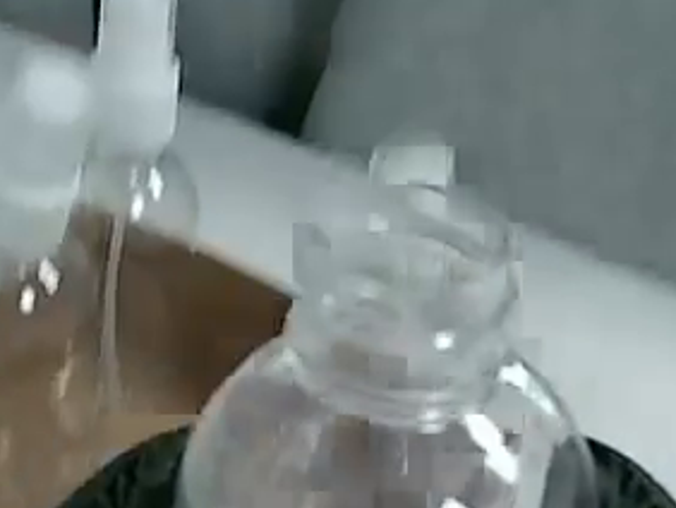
Operator: What's the camera's distance to the point at <363, 20>? No need to be exact. Tell me briefly.
Robot: 43 cm, roughly.
Operator: How far does the point at <660, 46> sit from the point at <348, 142>? No need to be exact. Tell me briefly.
Robot: Close to 14 cm.
Operator: Can you tell how far the point at <348, 142> is from the camera? No need to be exact. Tell me briefly.
Robot: Close to 46 cm.
